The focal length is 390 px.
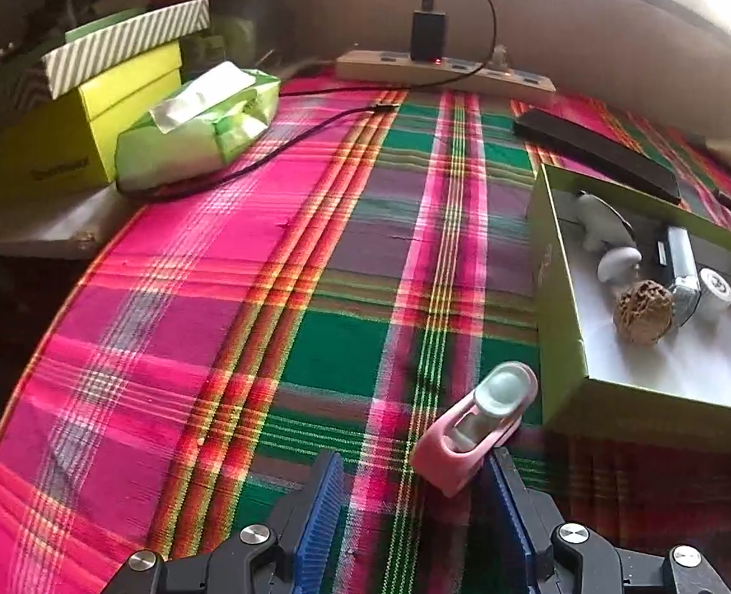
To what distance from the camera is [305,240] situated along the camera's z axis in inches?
7.94

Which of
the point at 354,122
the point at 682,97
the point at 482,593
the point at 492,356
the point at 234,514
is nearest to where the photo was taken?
the point at 482,593

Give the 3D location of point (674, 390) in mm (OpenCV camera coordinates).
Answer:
(138, 37, 133)

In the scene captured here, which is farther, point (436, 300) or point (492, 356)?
point (436, 300)

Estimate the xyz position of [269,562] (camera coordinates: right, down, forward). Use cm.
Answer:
(-2.2, 5.5, 6.8)

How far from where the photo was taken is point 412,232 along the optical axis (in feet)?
0.672

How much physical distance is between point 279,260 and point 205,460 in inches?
4.04

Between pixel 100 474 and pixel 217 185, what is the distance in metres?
0.191

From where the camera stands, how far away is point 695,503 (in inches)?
3.86

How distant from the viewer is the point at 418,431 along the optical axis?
0.130 metres

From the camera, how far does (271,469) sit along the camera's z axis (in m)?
0.122

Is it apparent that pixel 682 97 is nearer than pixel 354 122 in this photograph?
No

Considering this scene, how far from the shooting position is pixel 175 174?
0.243 meters

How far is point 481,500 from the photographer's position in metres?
0.112

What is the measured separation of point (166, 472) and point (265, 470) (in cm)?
3.9

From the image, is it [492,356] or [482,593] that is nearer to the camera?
[482,593]

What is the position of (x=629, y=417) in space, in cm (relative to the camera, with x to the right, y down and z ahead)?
(8.8, 3.8, 10.5)

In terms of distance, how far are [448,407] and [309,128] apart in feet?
0.852

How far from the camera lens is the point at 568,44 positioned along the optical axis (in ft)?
1.419

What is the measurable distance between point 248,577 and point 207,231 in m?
0.191

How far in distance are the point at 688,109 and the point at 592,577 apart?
688 mm

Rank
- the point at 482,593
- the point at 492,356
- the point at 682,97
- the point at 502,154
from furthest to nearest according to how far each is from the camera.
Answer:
the point at 682,97 → the point at 502,154 → the point at 492,356 → the point at 482,593

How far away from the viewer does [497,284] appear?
177 mm
